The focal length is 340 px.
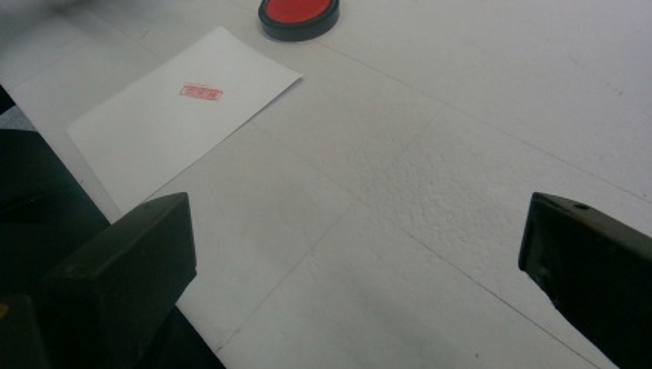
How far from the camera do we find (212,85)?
258 mm

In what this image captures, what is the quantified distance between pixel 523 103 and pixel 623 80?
6.6cm

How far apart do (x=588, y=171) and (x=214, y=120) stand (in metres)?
0.235

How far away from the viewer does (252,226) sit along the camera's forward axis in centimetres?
19.2

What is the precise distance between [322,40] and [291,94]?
62 millimetres

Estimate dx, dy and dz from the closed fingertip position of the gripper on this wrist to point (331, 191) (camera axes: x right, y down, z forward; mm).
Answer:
(-5, -2, 85)

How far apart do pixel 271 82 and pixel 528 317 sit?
8.52 inches

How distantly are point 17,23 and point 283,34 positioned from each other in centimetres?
29.0

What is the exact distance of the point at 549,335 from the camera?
5.75 inches

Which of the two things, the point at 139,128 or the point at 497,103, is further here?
the point at 139,128

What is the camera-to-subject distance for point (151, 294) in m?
0.075

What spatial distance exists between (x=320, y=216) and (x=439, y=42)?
168 millimetres

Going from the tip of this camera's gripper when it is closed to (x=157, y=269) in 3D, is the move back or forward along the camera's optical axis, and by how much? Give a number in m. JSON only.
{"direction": "back", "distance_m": 0.035}

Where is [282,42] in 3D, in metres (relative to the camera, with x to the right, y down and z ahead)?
(-0.036, -0.117, 0.276)

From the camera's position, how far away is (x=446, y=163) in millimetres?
198

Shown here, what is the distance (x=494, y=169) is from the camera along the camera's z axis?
0.630ft

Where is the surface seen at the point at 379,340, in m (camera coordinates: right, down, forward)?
(0.025, 0.072, 0.154)

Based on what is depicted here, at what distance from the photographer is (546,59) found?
233 millimetres

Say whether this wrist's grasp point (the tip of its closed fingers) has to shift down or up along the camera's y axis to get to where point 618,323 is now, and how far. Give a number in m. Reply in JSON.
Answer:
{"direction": "down", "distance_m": 0.019}

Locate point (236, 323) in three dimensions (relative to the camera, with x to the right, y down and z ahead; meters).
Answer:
(-0.044, 0.069, 0.165)

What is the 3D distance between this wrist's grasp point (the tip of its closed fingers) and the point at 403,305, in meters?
0.076

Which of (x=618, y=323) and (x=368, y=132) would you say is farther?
(x=368, y=132)

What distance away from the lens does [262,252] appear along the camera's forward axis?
0.183 metres

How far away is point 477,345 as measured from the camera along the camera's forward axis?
5.81 inches

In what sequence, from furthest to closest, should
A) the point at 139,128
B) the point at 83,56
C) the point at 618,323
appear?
1. the point at 83,56
2. the point at 139,128
3. the point at 618,323

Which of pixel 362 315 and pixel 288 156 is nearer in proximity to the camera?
pixel 362 315

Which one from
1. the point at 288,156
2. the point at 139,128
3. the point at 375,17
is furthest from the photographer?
the point at 375,17
